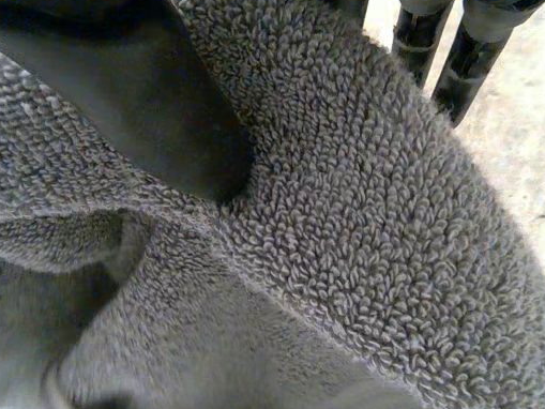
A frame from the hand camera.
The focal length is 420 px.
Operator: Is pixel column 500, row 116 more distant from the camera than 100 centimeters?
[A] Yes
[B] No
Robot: [B] No
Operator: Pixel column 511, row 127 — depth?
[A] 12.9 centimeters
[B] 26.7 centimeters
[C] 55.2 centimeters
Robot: [C] 55.2 centimeters
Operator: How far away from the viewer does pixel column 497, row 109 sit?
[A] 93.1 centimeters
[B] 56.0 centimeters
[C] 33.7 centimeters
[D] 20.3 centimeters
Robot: [B] 56.0 centimeters
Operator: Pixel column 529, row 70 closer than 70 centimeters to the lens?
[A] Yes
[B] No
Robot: [A] Yes
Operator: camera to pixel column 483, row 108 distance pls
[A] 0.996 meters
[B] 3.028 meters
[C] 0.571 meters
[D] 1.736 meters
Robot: [C] 0.571 meters
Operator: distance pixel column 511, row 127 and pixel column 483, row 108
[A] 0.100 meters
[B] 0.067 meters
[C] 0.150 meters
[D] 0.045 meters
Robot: [D] 0.045 meters
